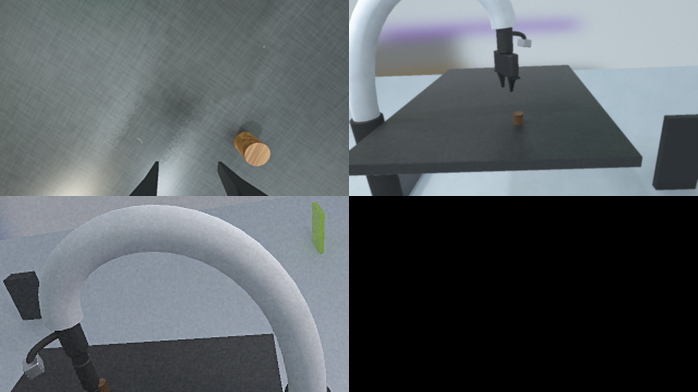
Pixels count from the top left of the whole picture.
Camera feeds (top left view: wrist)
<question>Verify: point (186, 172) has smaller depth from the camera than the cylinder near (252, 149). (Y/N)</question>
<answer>N</answer>
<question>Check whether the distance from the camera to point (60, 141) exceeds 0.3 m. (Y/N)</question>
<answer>N</answer>
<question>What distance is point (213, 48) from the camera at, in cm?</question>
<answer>roughly 19.3 cm</answer>
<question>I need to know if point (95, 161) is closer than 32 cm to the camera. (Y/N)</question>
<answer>Y</answer>
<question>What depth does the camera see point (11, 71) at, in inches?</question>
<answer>roughly 7.6 in</answer>
